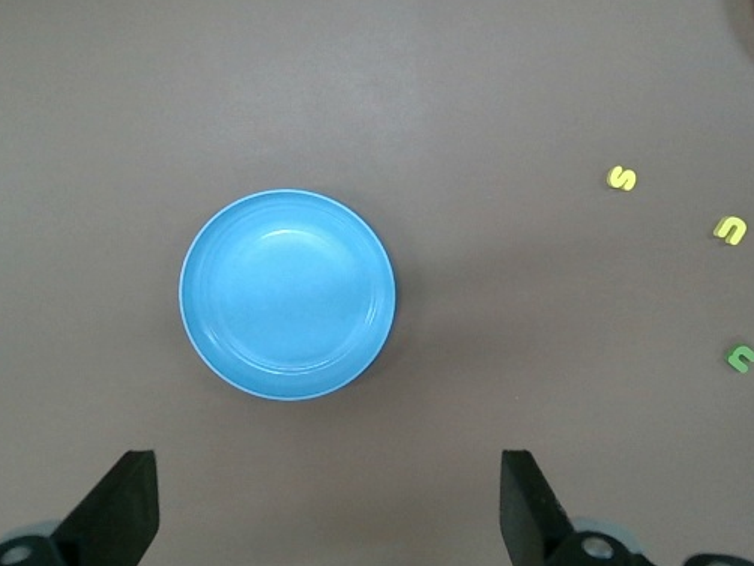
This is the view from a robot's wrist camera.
1. fingertips—the blue plate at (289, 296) distance (cm)? A rough figure will do.
39
